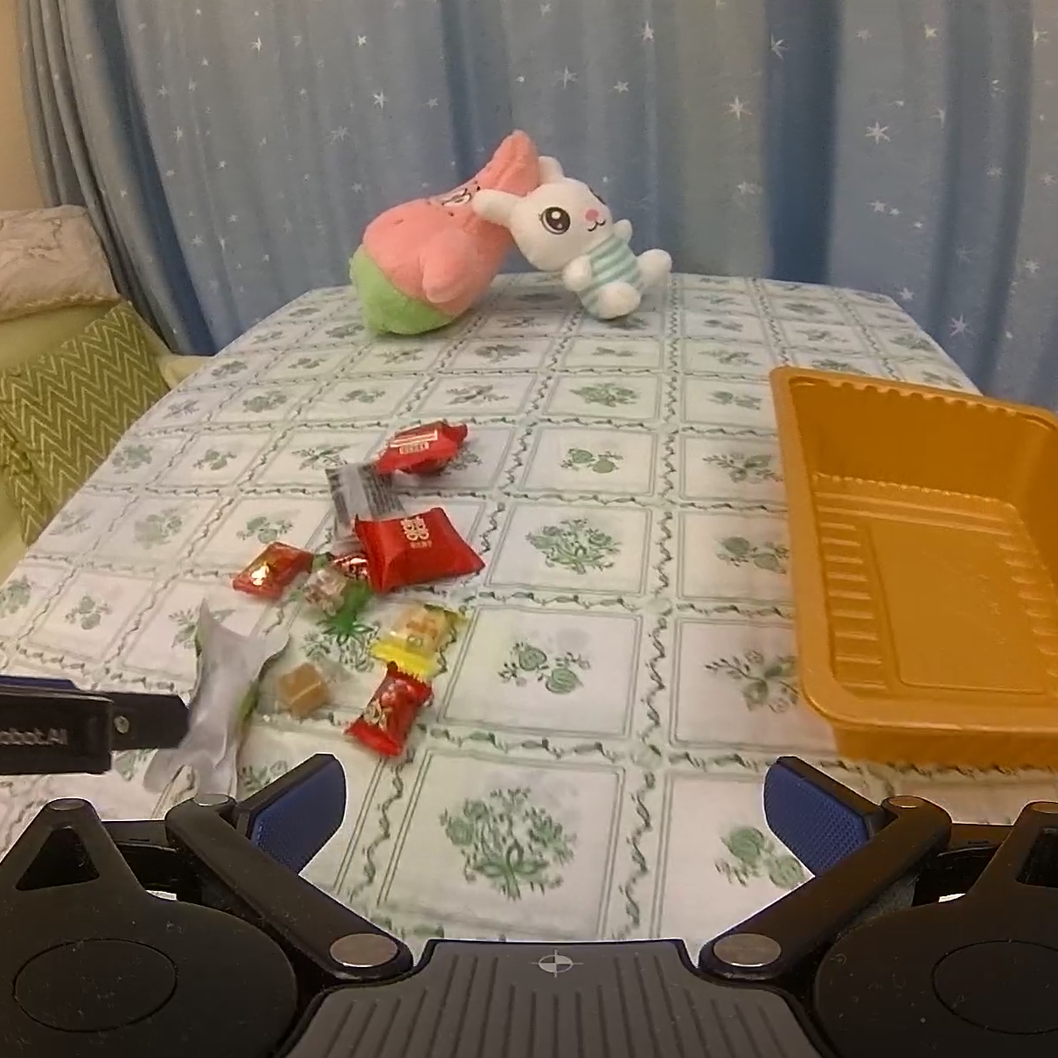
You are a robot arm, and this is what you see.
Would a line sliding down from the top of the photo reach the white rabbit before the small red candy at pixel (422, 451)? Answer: yes
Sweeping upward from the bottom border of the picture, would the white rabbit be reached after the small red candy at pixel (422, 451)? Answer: yes
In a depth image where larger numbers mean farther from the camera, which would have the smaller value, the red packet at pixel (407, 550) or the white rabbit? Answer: the red packet
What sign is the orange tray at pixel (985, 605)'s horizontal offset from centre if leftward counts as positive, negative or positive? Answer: negative
